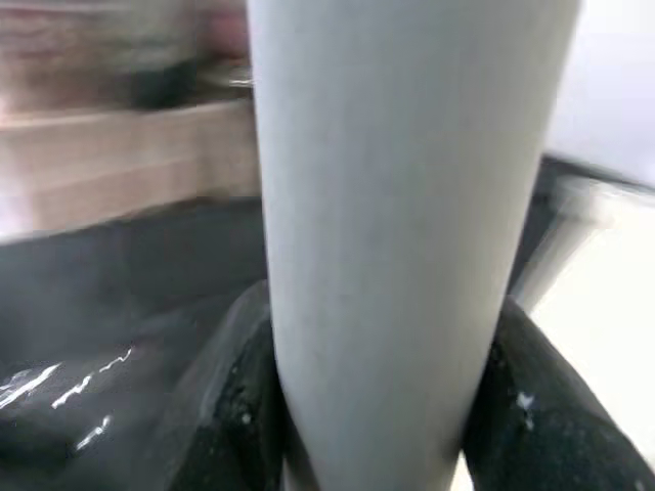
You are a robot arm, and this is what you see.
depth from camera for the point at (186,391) roughly 61 millimetres
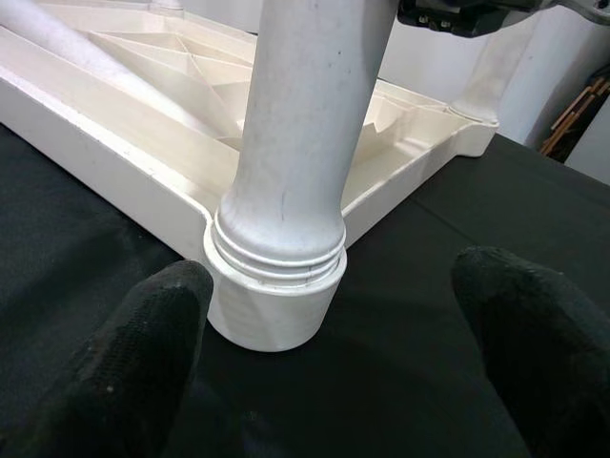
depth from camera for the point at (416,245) roughly 250 millimetres
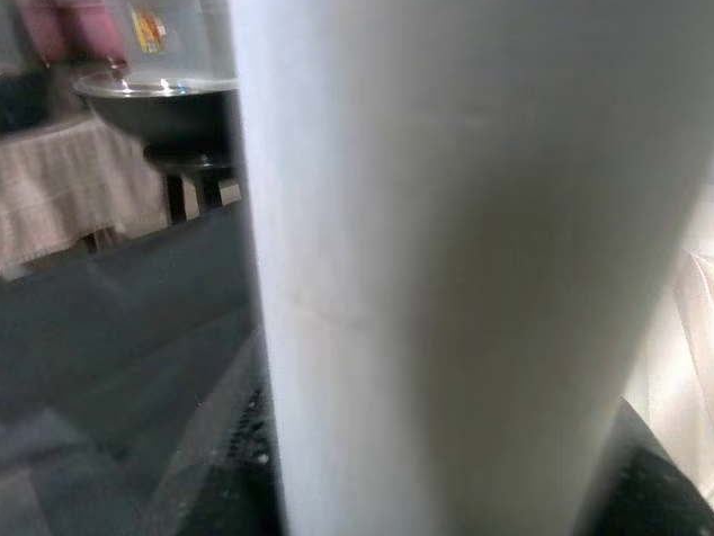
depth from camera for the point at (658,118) roughly 68 millimetres
